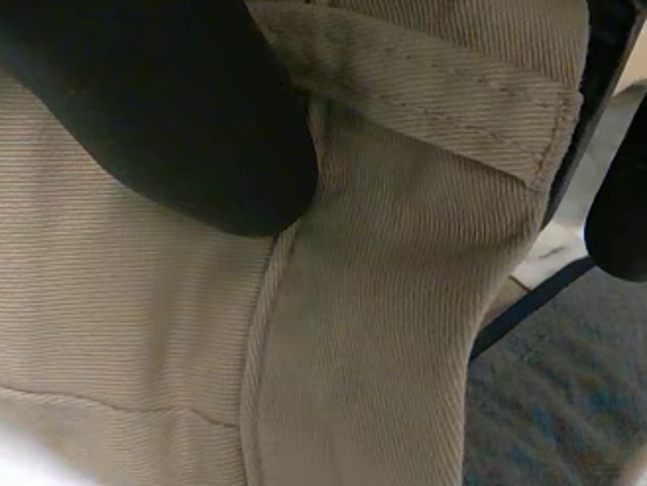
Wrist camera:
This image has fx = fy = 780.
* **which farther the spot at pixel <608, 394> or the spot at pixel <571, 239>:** The spot at pixel <571, 239>.
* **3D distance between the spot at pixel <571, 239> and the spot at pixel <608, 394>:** 0.061 metres.
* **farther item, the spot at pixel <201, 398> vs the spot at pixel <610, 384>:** The spot at pixel <610, 384>.
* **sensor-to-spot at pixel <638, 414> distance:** 0.174 metres.
